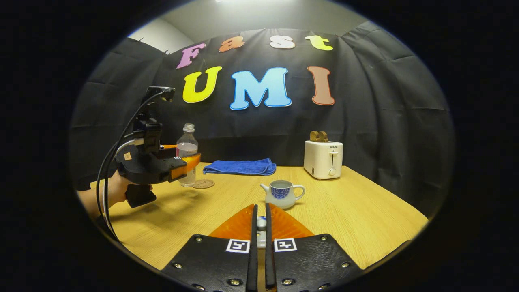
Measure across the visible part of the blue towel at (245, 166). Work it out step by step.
Physical size ≈ 35.2 cm
Edges: (205, 166), (275, 166)
Size in pixels = 275 − 205 = 70 px
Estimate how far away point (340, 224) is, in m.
0.193
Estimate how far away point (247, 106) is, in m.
0.688
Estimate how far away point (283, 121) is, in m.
0.677
